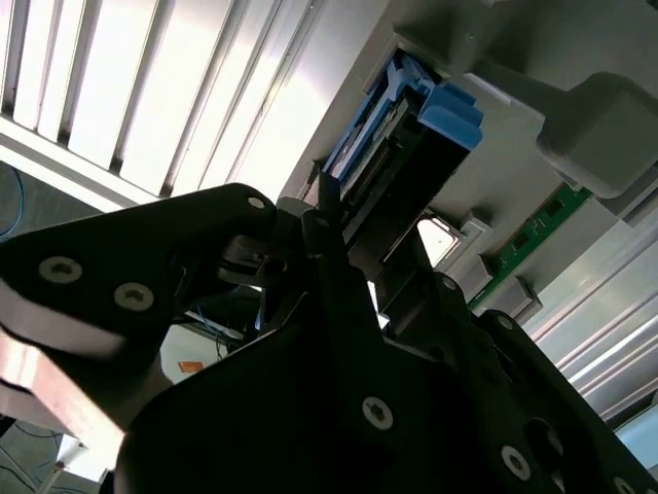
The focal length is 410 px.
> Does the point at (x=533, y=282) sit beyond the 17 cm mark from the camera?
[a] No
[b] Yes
b
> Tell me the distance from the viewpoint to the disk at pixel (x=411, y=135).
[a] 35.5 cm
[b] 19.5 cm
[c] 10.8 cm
c
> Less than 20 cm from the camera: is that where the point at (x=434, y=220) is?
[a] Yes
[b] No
b
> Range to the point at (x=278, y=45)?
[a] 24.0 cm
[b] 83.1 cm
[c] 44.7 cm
a
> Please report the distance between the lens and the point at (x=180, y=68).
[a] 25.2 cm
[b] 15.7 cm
a
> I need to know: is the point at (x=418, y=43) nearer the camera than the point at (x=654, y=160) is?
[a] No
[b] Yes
a
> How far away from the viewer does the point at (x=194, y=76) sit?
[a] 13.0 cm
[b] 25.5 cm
b
